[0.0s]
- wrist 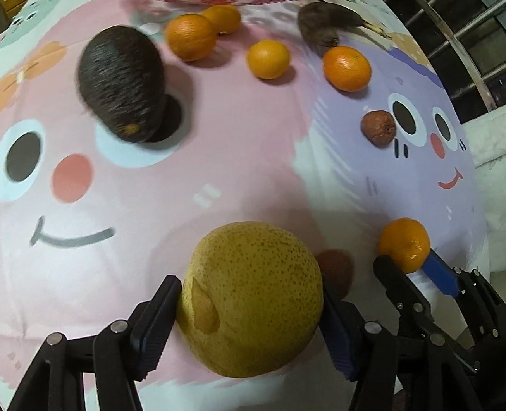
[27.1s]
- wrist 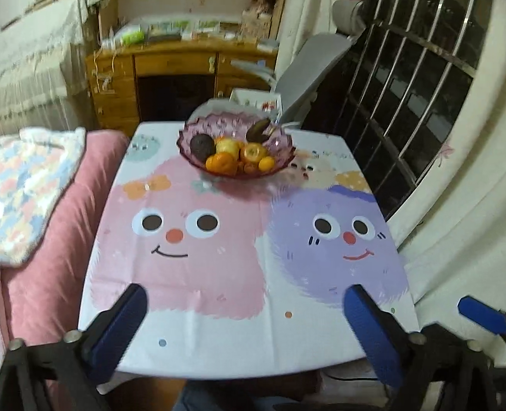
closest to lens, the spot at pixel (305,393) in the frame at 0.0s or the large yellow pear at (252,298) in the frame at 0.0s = large yellow pear at (252,298) in the frame at 0.0s
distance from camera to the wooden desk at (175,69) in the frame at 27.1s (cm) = 118.7
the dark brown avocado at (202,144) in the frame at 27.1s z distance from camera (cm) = 50.4
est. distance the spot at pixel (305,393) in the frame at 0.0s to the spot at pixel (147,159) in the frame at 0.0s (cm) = 20.4
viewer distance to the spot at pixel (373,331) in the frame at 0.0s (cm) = 6.9
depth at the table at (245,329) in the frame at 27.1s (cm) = 35.1
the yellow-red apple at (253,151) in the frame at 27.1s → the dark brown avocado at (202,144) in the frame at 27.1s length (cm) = 11.6
